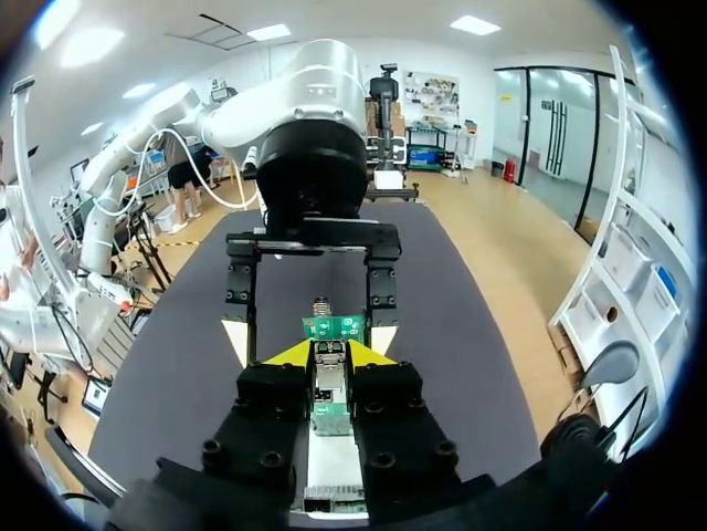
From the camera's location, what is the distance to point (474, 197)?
2.573 meters

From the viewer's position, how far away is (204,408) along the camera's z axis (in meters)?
0.234

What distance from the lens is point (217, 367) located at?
292 mm

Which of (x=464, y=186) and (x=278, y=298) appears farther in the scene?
(x=464, y=186)

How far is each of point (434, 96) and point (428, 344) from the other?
14.386ft

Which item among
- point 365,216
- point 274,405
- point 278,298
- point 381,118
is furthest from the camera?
point 381,118

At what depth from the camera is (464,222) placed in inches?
81.16

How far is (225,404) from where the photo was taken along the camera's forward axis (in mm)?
245

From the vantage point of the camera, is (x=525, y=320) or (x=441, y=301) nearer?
(x=441, y=301)

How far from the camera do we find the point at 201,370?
286 millimetres

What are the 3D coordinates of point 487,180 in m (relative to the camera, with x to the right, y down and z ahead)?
(2.448, -1.275, 3.125)

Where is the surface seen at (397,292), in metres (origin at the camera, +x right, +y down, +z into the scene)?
(0.103, 0.061, 0.404)

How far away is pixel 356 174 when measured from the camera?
12.5 centimetres

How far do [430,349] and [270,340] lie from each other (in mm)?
243

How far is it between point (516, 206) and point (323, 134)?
10.811 ft

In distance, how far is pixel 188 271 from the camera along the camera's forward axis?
19.72 inches

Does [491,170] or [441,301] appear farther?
[491,170]

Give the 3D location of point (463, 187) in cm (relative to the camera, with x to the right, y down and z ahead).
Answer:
(176.3, -100.3, 286.7)

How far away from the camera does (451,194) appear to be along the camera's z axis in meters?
2.670

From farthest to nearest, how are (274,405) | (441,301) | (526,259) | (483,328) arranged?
1. (526,259)
2. (441,301)
3. (483,328)
4. (274,405)

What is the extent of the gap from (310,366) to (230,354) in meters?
0.281

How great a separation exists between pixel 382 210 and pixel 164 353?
64.8 centimetres

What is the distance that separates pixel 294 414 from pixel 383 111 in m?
2.389
